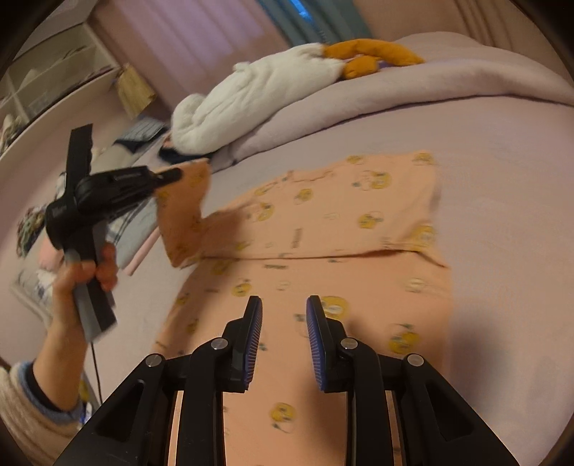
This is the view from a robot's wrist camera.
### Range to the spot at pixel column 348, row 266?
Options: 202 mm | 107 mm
202 mm

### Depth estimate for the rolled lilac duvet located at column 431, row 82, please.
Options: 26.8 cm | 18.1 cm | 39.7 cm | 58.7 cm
26.8 cm

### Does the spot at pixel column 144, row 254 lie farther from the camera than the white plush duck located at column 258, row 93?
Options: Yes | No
Yes

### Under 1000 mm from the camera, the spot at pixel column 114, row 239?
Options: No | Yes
Yes

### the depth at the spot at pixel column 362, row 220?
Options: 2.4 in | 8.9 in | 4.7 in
8.9 in

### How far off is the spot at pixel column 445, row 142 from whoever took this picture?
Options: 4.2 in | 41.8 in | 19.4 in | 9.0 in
9.0 in

